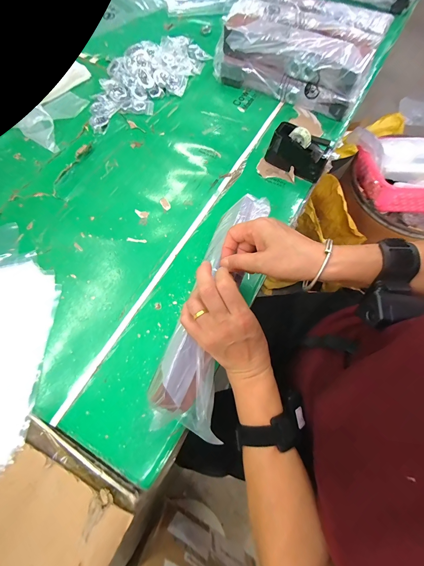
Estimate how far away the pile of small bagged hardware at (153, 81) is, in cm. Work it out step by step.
Opposite edges: (89, 123), (206, 53)
Physical size ≈ 32.2 cm
Size in the image = sqrt((206 - 89)^2 + (123 - 53)^2) = 136 px
Focal length ≈ 260 px
Distance from the camera = focal length * physical size / size in the image = 260 * 32.2 / 136 = 61.6 cm
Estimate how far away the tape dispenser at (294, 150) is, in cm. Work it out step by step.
Opposite edges: (271, 137), (327, 162)
Physical size ≈ 11.9 cm
Size in the image = sqrt((327 - 271)^2 + (162 - 137)^2) = 61 px
Distance from the camera = focal length * physical size / size in the image = 260 * 11.9 / 61 = 50.7 cm
